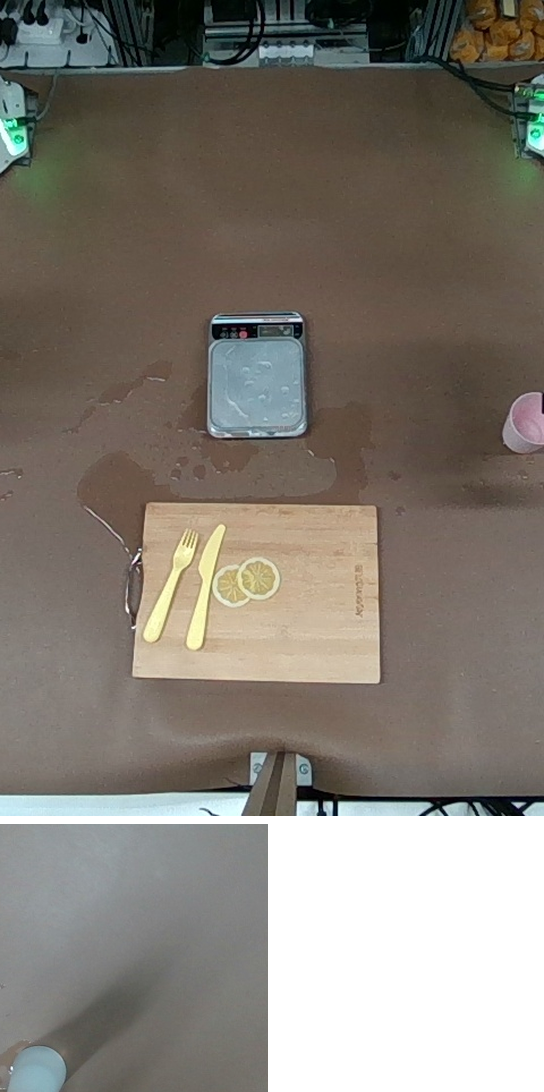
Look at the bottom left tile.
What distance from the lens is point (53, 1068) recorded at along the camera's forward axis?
17.98 inches

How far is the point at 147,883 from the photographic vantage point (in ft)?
1.586

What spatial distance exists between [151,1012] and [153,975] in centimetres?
4.9

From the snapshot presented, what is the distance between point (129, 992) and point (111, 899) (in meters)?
0.121

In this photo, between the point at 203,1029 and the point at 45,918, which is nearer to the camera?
the point at 45,918

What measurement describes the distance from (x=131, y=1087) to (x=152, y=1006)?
11.4 cm

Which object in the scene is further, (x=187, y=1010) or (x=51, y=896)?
(x=187, y=1010)

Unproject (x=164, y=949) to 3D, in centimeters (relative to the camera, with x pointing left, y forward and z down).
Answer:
(-3.9, 49.5, -1.1)

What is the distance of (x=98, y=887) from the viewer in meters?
0.478

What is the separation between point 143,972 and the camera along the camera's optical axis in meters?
0.496

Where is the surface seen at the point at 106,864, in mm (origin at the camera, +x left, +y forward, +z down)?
(35, 476, -114)

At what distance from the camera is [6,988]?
1.575ft

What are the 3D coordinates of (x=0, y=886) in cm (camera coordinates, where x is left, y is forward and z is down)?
(16.3, 46.5, -8.8)

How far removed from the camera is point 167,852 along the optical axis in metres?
0.482

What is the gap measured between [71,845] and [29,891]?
0.075m

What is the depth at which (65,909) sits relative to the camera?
477 millimetres

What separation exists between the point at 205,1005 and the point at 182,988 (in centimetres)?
3.9

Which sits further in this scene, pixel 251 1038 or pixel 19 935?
pixel 251 1038

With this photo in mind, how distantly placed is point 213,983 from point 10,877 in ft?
0.948

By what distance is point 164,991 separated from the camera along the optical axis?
0.502 m

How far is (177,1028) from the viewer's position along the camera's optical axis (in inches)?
20.06
